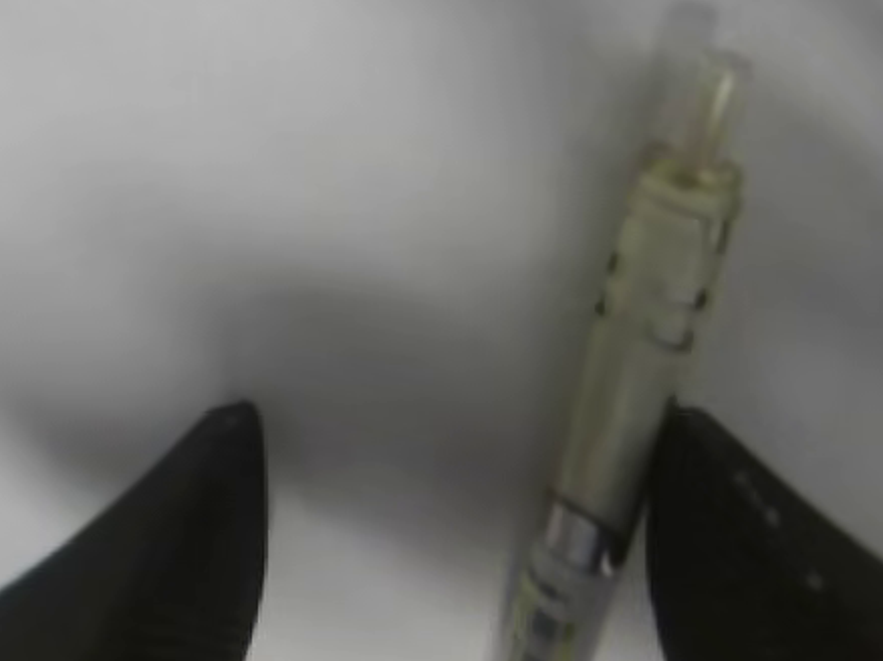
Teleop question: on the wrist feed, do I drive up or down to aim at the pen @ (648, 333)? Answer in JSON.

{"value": "up"}

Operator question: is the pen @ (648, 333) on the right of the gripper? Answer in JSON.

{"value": true}

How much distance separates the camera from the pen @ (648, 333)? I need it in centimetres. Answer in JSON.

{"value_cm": 11.3}

